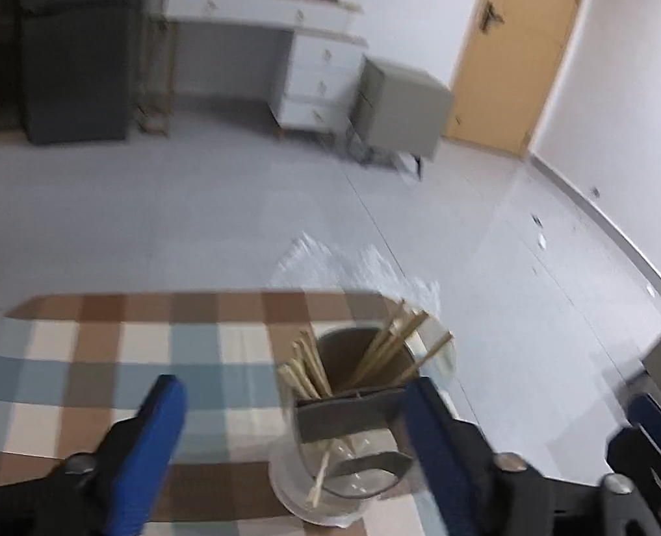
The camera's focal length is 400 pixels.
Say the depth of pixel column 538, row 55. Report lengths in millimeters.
roughly 2324 mm
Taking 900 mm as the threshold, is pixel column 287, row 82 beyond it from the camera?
yep
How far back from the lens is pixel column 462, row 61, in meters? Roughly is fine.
roughly 2.26 m
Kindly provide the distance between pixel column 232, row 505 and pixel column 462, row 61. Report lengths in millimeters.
roughly 2661 mm
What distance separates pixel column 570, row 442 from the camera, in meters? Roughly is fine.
roughly 0.91 m
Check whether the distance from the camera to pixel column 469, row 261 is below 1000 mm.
nope
